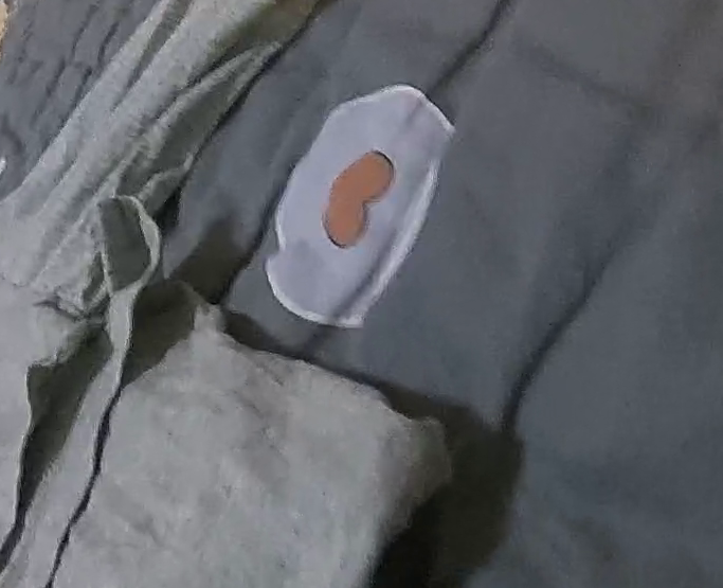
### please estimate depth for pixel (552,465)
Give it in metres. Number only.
0.139

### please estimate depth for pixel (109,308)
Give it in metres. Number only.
0.251

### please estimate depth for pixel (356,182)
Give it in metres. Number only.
0.207

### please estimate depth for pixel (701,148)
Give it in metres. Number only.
0.141

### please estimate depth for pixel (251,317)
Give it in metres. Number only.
0.215

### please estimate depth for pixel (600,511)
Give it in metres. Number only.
0.130

